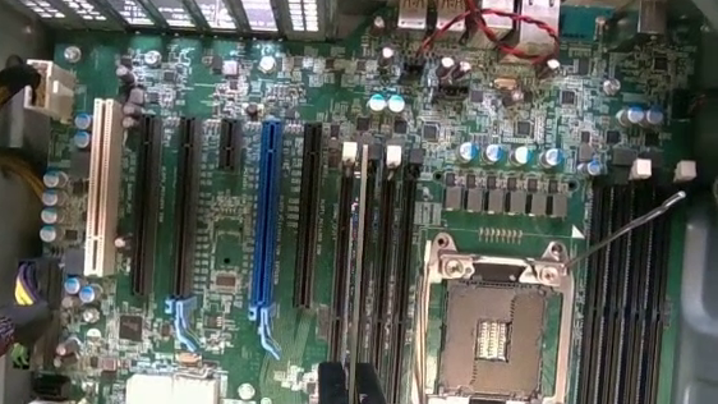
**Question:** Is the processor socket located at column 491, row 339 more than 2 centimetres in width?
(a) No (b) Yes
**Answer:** b

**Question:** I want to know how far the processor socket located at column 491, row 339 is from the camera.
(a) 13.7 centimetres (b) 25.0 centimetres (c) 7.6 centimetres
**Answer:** b

